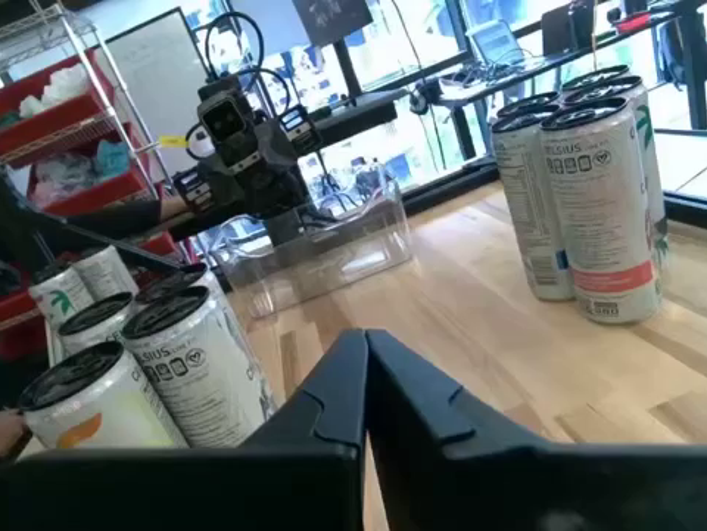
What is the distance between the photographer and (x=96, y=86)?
1.436m

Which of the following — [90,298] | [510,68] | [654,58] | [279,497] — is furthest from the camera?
[654,58]

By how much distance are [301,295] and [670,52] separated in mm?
3646

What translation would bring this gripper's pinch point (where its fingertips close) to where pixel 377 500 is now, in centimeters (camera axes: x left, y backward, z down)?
(-1.1, -18.5, 12.7)

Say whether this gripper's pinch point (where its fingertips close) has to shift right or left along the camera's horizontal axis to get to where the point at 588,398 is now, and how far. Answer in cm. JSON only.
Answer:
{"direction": "right", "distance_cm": 14.6}

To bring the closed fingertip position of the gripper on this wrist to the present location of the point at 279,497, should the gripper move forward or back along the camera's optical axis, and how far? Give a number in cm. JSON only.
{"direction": "back", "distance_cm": 7.5}

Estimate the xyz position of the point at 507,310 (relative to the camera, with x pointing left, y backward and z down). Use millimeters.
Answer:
(-135, -428, 40)

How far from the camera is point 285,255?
0.584 m

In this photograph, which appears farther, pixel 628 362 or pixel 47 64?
pixel 47 64

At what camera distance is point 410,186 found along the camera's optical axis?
802 mm

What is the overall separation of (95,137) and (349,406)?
178.5 centimetres

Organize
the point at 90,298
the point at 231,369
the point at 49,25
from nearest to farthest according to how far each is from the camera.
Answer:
the point at 231,369
the point at 90,298
the point at 49,25

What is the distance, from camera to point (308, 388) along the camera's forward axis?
7.4cm

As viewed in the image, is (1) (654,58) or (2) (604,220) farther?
(1) (654,58)

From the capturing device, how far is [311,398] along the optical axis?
70 mm

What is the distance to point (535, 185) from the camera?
37.7 centimetres

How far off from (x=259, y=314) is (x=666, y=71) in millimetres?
3757

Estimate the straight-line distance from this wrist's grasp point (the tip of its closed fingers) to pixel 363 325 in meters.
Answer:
0.381

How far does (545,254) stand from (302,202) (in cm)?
31.4

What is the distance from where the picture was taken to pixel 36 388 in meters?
0.240

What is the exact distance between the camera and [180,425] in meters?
0.272

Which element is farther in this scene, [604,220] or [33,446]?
[33,446]

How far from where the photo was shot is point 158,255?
74.1cm

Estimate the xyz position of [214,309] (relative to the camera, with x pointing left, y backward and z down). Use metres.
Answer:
(0.082, -0.275, 0.026)

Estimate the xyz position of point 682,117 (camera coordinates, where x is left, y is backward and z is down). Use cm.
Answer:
(-203.9, -306.7, -92.0)

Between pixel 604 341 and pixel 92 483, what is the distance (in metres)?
0.378

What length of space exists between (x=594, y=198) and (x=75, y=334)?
1.171ft
